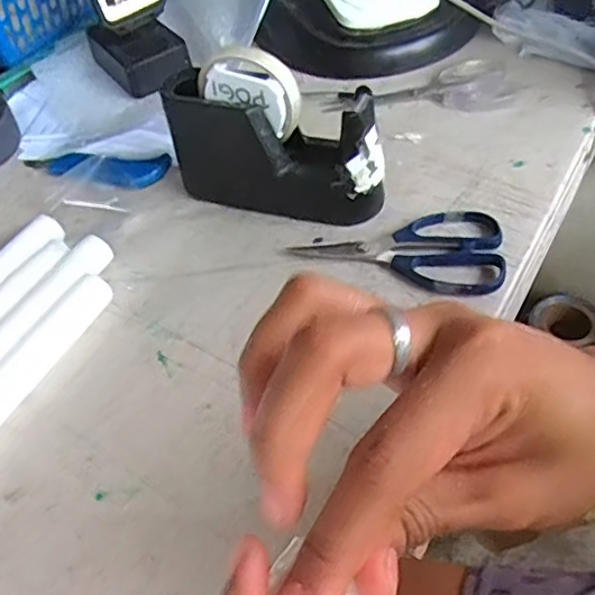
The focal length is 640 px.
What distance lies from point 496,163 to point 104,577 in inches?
17.85

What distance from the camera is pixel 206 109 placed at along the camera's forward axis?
51.5 centimetres

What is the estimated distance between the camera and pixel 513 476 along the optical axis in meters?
0.180

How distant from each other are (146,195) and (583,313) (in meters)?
0.814

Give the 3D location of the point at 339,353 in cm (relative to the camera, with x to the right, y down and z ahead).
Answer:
(1.1, 1.4, 16.4)

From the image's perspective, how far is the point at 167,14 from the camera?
815 mm

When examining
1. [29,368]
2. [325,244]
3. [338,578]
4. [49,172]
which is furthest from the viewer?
[49,172]

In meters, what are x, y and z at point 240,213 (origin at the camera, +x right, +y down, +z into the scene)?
(-0.051, -0.075, 0.573)

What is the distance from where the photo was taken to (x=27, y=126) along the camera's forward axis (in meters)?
0.711

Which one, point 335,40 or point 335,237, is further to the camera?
point 335,40

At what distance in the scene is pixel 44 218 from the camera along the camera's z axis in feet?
1.837

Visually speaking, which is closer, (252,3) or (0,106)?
(0,106)

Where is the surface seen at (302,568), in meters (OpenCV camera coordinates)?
(0.001, 0.067, 0.157)

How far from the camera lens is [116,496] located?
401mm

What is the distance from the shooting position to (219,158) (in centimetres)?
54.3

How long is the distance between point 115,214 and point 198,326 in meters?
0.168

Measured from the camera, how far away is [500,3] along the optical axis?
0.695 meters

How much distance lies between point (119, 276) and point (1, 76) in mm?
407

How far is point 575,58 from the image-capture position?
646 millimetres

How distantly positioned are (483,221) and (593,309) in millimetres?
709

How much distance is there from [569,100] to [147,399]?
488mm

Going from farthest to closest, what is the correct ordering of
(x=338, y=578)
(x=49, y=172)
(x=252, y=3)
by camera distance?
(x=252, y=3), (x=49, y=172), (x=338, y=578)

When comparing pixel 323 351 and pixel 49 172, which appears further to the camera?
pixel 49 172
